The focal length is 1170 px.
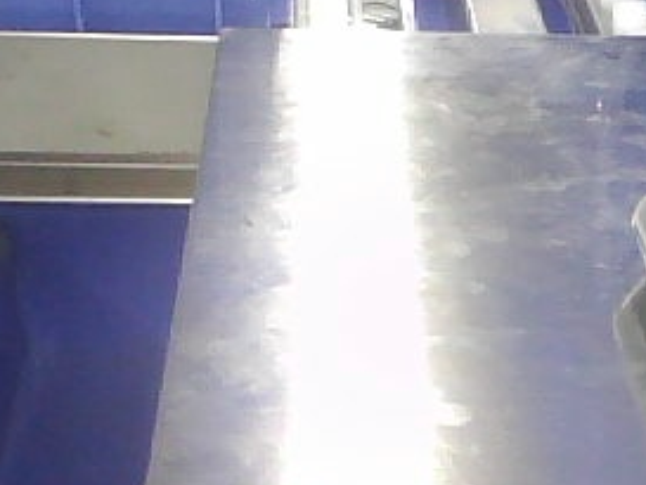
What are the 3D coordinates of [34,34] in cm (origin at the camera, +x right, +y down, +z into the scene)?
(-13.6, -9.8, 56.4)

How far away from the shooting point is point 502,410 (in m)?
0.311

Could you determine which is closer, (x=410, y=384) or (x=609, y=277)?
(x=410, y=384)

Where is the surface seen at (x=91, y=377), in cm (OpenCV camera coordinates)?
(-22.8, 13.3, 115.6)

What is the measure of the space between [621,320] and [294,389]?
102 millimetres

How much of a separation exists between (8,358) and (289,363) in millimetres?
811

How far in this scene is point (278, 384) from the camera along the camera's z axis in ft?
1.051

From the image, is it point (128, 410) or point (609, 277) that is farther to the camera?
point (128, 410)

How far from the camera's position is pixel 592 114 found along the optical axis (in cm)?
48.1

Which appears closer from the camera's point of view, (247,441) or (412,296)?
(247,441)

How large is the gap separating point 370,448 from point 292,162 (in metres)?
0.164

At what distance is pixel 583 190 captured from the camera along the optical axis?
1.387 ft

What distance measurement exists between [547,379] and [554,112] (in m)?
0.187

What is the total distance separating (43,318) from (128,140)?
600mm

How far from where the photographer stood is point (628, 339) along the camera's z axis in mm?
339

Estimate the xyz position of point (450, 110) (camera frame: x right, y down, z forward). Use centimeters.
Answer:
(5.2, -5.4, 48.3)

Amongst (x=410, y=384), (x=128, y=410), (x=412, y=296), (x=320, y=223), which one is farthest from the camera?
(x=128, y=410)

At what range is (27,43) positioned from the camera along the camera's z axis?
0.567 meters

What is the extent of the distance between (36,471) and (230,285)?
2.423 ft

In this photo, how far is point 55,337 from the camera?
3.847 feet

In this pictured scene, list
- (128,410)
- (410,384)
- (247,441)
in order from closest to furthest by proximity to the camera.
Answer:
1. (247,441)
2. (410,384)
3. (128,410)

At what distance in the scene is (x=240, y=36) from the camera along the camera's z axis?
1.790 feet

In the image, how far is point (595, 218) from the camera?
0.404 meters
